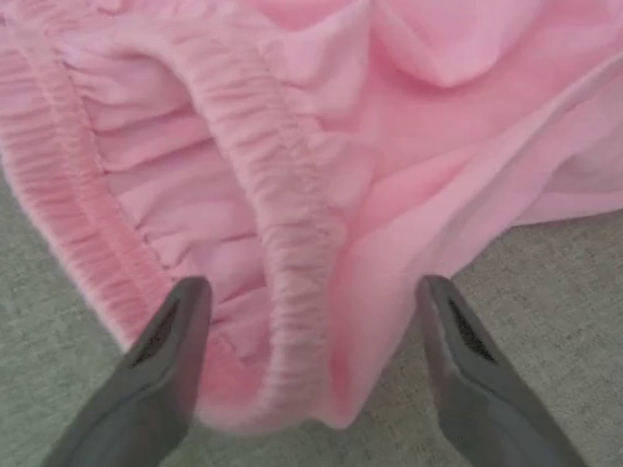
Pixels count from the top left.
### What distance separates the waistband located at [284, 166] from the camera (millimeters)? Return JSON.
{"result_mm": 110}

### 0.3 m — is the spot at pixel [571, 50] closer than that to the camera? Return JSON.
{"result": true}

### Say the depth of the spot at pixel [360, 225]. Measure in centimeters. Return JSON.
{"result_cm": 13.0}

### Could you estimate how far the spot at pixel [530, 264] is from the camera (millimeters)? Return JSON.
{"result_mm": 140}

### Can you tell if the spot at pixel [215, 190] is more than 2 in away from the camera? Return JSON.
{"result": true}

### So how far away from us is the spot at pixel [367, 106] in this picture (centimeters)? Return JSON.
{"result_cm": 13.9}

